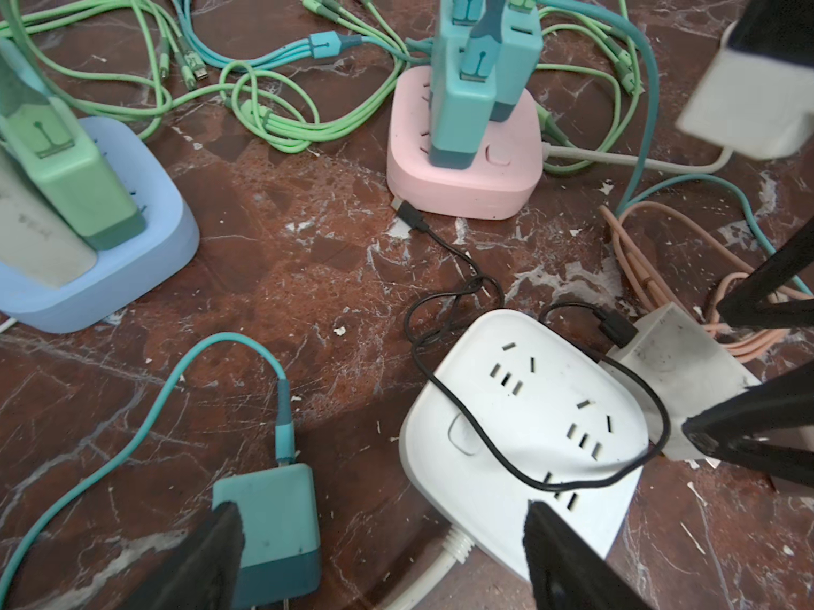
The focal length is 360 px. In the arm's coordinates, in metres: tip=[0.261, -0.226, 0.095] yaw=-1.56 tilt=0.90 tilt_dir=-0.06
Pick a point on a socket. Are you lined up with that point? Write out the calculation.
Socket: pixel (561, 419)
Going straight down, the gripper lands at: (363, 513)
Error right in the picture ≈ 0.089 m
Error up in the picture ≈ 0.036 m
Picture right, in the arm's axes = (cos(yaw), sin(yaw)) = (cos(-1.56), sin(-1.56)) = (0.011, -1.000)
Picture up, in the arm's axes = (-sin(yaw), cos(yaw)) = (1.000, 0.011)
Move = error right × picture right + error up × picture up = 0.089 × (0.011, -1.000) + 0.036 × (1.000, 0.011) = (0.037, -0.089) m
Target = tip + move = (0.261, -0.226) + (0.037, -0.089) = (0.298, -0.315) m
Distance to move = √(0.037² + (-0.089)²) = 0.096 m
Lined up (within 0.02 m)? 0.096 ≥ 0.02, so no
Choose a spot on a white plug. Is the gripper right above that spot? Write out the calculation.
White plug: pixel (13, 223)
Going straight down, the gripper lands at: (363, 513)
Error right in the picture ≈ -0.137 m
Error up in the picture ≈ 0.095 m
Picture right, in the arm's axes = (cos(yaw), sin(yaw)) = (cos(-1.56), sin(-1.56)) = (0.011, -1.000)
Picture up, in the arm's axes = (-sin(yaw), cos(yaw)) = (1.000, 0.011)
Move = error right × picture right + error up × picture up = -0.137 × (0.011, -1.000) + 0.095 × (1.000, 0.011) = (0.093, 0.138) m
Target = tip + move = (0.261, -0.226) + (0.093, 0.138) = (0.354, -0.088) m
Distance to move = √(0.093² + 0.138²) = 0.166 m
Lined up (within 0.02 m)? 0.166 ≥ 0.02, so no
